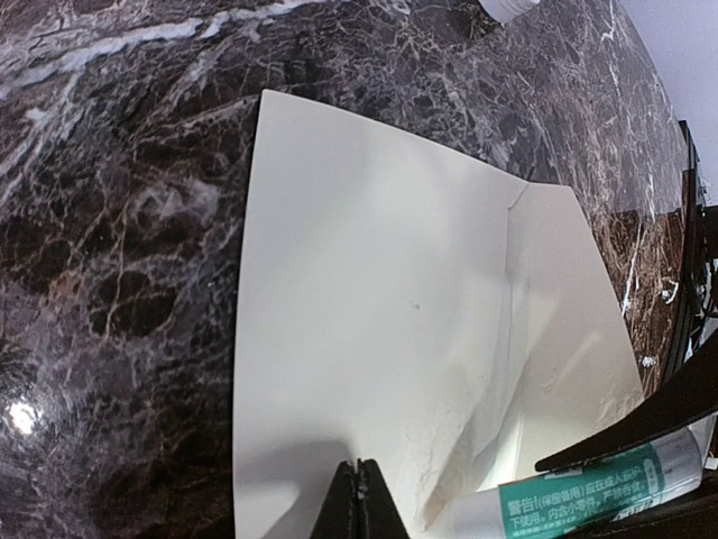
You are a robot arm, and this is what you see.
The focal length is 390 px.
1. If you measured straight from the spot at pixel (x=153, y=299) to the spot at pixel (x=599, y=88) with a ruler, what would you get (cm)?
28
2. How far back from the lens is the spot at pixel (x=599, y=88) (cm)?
20
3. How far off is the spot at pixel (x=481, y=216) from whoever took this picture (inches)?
5
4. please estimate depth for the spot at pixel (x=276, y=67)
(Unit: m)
0.09
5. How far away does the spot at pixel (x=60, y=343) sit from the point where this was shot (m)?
0.07
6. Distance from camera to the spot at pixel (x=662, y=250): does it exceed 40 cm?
nope
